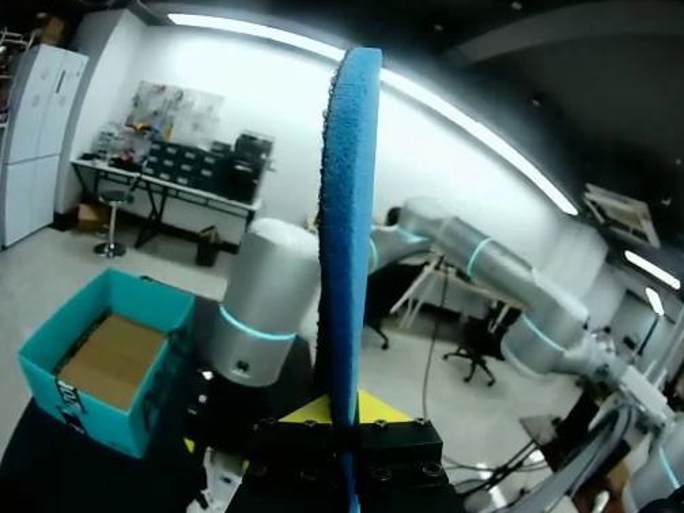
Prompt: what depth is the spot at 313,368 at
Response: Roughly 2.7 feet

Prompt: What's the depth to the spot at 317,51?
Response: Roughly 7.7 feet

Prompt: From this vantage point, how far off is the spot at 403,109?
Response: Roughly 9.7 feet

Prompt: From the spot at 560,117, how far is the spot at 491,104?
Response: Roughly 3.5 feet

Prompt: If you stretched a string from the spot at 403,109 straight to the spot at 317,51, how long would it be?
Response: Roughly 3.9 feet

Prompt: Estimate the distance from the camera to the spot at 163,100.
Response: Roughly 8.1 feet

Prompt: distance camera the spot at 405,101
Response: Roughly 9.6 feet

Prompt: Please give distance of the spot at 313,368 from the spot at 163,100.
Response: Roughly 11.0 feet

